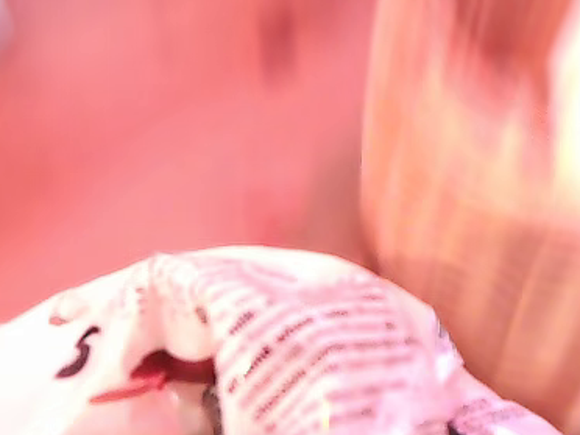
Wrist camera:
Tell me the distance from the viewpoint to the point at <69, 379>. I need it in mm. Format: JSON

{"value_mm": 119}

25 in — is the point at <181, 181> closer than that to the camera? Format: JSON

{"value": true}

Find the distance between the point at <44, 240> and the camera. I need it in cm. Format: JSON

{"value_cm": 41.6}

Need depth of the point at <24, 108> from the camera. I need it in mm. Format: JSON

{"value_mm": 510}

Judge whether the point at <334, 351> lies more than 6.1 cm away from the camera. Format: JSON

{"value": true}

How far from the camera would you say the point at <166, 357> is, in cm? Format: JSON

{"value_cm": 12.1}

